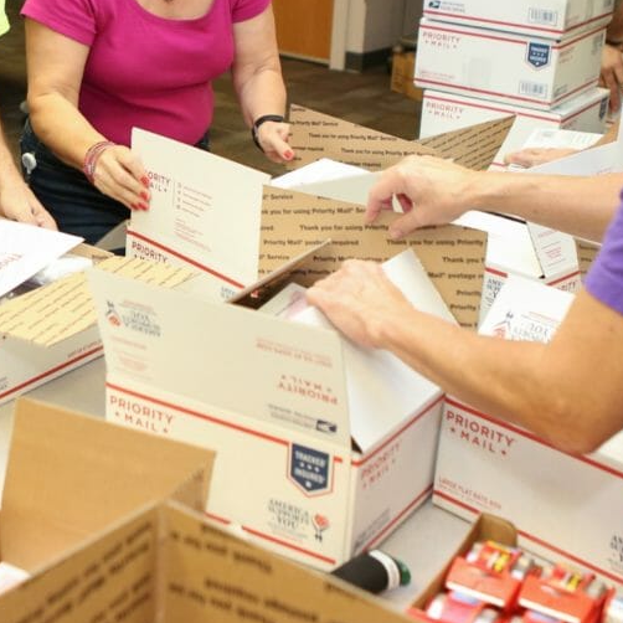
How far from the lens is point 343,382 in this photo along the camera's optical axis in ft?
3.50

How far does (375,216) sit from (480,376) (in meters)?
0.36

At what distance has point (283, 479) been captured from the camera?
1.16 m

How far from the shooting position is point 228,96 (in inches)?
241

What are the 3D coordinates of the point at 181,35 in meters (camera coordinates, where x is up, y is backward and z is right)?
(0.48, -2.02, -0.22)

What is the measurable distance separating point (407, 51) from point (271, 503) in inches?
214

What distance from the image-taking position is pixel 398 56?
627 centimetres

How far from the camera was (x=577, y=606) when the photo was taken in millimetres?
985

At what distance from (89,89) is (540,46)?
106cm

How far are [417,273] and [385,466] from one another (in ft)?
0.81

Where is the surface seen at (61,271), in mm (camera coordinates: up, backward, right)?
(52, -1531, -326)

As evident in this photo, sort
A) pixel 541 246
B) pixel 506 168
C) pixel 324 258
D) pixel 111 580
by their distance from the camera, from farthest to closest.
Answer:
1. pixel 506 168
2. pixel 541 246
3. pixel 324 258
4. pixel 111 580

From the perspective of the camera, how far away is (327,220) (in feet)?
4.51

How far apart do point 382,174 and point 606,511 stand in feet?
1.48

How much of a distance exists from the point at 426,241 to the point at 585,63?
1.60 m

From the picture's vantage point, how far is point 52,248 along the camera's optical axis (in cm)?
153

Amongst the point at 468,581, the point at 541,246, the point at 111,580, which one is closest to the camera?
the point at 111,580

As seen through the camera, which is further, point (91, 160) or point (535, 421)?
point (91, 160)

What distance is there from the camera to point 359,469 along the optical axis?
1.12 m

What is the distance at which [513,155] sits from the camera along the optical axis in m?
2.07

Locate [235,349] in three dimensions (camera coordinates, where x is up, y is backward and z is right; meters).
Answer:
(-0.03, -1.11, -0.07)

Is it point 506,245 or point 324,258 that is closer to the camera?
point 324,258
